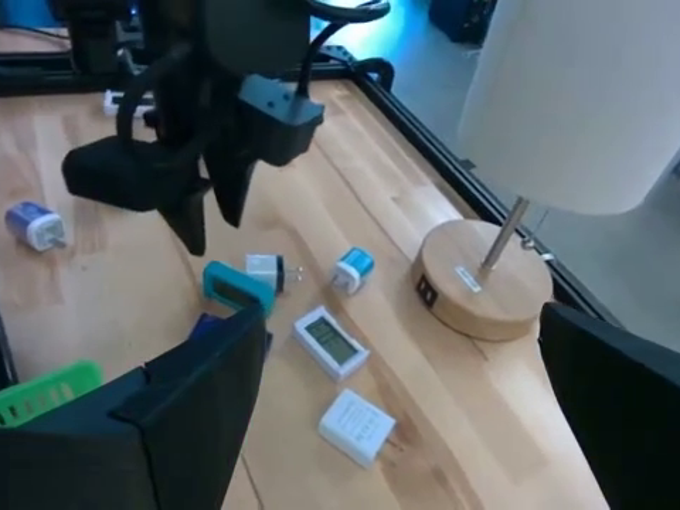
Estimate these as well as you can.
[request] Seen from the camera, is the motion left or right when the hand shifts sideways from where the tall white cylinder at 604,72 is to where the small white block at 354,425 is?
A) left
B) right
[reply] A
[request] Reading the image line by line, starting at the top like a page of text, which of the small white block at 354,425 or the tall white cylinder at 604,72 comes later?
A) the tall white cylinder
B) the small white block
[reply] B
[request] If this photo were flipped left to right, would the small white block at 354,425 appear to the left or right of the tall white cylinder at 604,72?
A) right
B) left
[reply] A
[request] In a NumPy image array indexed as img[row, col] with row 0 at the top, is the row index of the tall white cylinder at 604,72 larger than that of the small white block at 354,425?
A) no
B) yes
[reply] A
